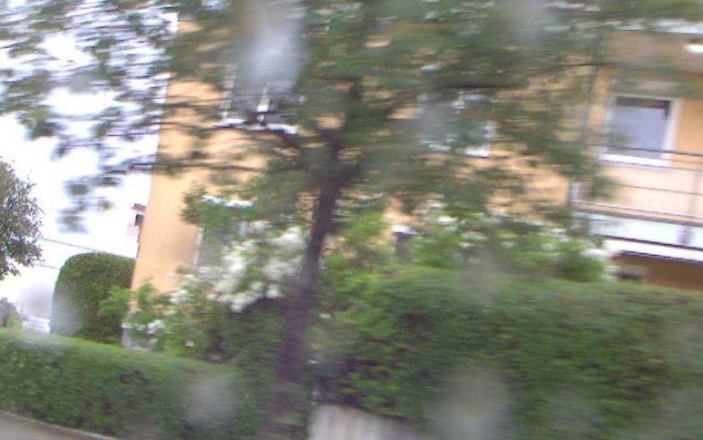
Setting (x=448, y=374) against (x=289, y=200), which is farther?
(x=448, y=374)

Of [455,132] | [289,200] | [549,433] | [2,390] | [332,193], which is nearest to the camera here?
[455,132]

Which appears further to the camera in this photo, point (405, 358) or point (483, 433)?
point (405, 358)

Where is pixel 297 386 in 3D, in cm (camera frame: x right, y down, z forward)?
(-31, 91, 507)

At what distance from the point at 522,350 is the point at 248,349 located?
3.09m

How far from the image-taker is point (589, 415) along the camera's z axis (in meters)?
8.33

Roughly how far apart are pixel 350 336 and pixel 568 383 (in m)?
2.43

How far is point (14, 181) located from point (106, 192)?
32.2 m

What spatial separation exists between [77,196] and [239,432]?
18.7 feet

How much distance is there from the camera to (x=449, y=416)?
890 centimetres

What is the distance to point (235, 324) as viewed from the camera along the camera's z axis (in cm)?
1000

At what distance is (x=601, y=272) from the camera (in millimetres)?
9184

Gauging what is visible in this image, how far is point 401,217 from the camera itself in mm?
3777

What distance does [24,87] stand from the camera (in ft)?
14.7

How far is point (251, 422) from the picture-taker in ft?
32.1

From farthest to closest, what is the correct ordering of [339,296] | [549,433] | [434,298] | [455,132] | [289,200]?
[339,296], [434,298], [549,433], [289,200], [455,132]

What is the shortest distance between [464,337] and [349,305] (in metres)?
1.89

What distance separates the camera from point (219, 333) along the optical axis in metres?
11.4

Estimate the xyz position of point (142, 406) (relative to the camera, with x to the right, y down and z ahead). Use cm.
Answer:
(-252, 215, 1043)

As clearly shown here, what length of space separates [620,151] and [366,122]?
1319 mm

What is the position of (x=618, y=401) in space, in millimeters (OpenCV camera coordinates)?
(2450, 1631, 8518)

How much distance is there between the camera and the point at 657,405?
8.16 meters

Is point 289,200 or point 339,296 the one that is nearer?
point 289,200
